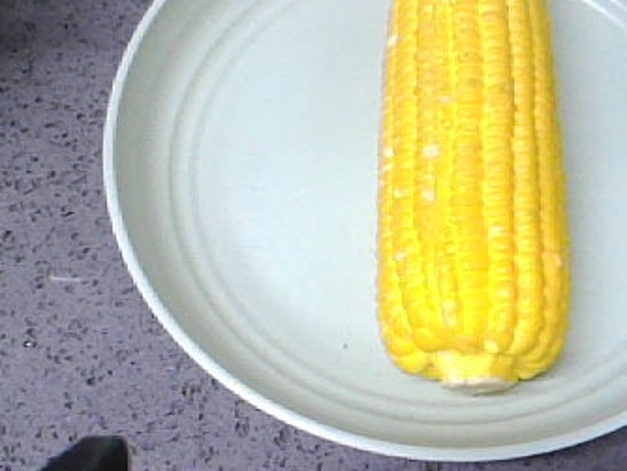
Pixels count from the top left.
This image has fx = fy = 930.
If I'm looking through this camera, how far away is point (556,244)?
22.8 cm
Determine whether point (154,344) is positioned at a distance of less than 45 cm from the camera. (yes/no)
Yes
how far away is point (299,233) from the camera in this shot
27.3 cm
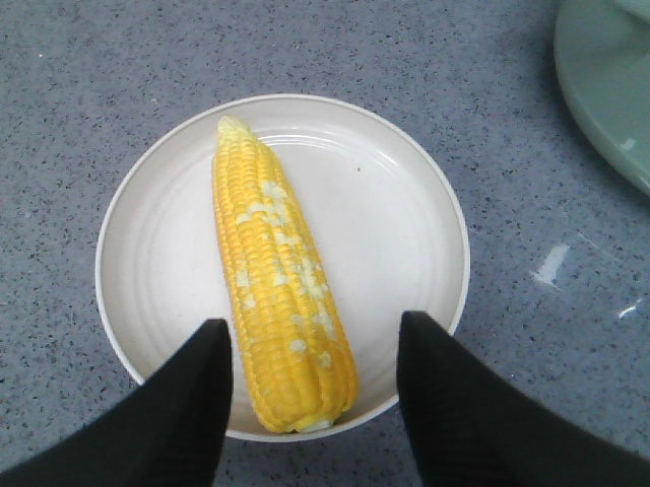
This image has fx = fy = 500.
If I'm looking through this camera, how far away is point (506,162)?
31.0 cm
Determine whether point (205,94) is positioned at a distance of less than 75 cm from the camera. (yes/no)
Yes
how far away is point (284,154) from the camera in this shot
30.0 cm
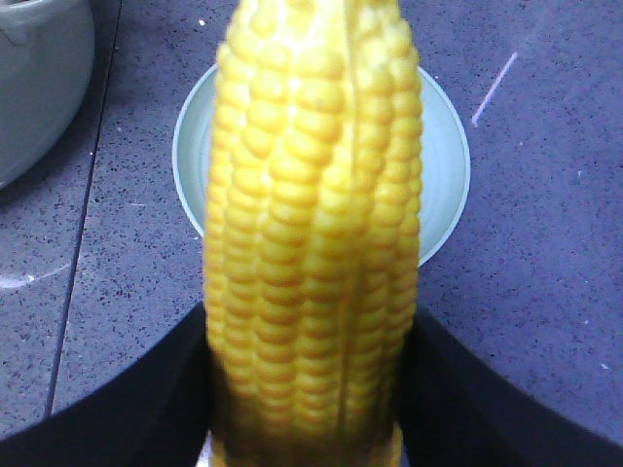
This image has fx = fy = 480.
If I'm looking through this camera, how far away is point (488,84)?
38.2 cm
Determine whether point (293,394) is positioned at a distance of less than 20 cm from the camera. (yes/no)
Yes
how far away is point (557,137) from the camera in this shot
36.9 cm
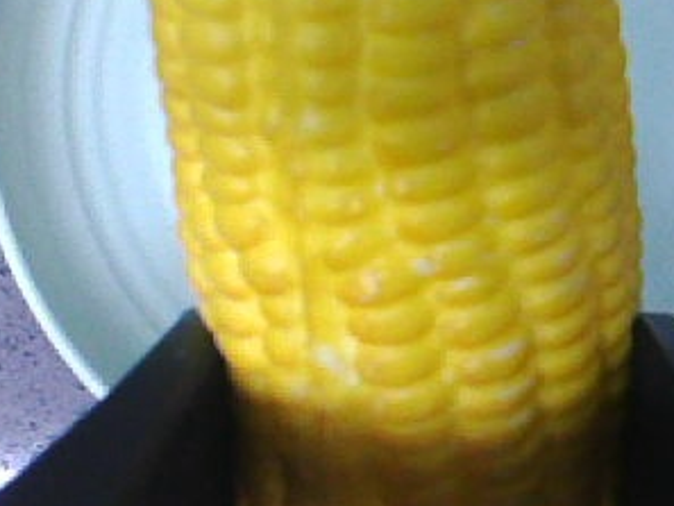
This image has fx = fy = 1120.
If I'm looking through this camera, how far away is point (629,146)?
10.4 cm
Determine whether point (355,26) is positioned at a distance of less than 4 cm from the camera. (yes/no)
No
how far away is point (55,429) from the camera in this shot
26.0 cm
